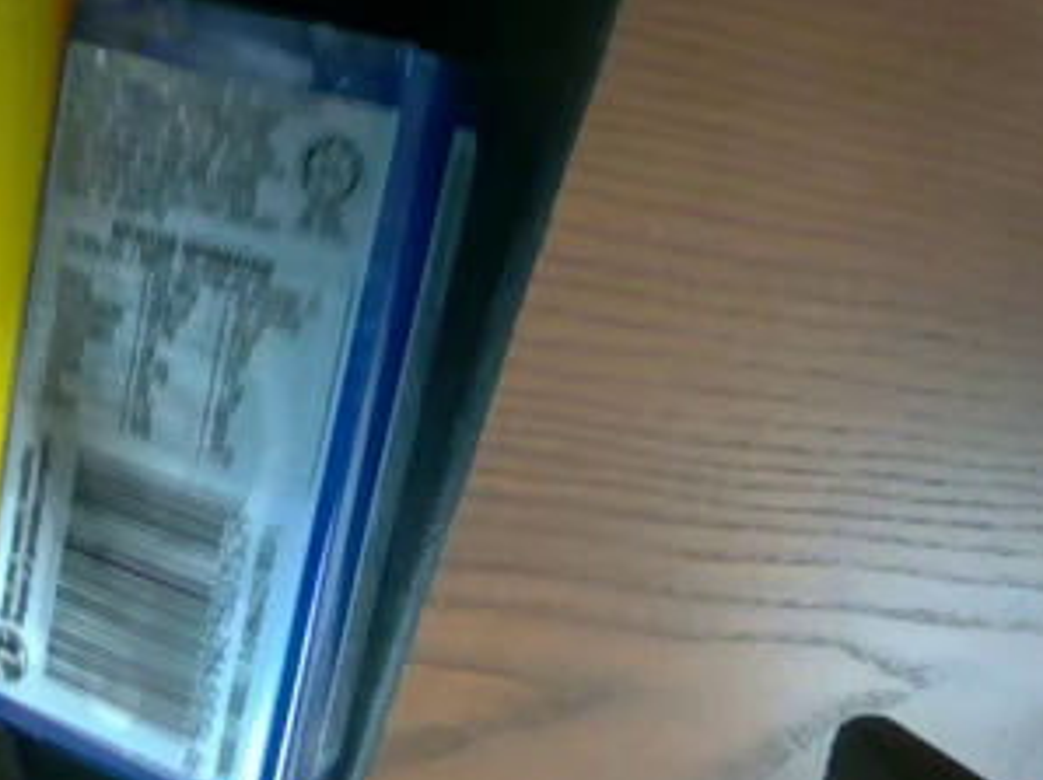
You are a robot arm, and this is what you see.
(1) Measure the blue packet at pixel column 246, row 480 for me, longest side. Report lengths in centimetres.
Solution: Approximately 7.6 cm.
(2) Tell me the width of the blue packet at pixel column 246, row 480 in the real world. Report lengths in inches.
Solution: That'd be about 1.6 in.
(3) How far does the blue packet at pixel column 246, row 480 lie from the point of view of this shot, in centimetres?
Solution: Its depth is about 10.7 cm.
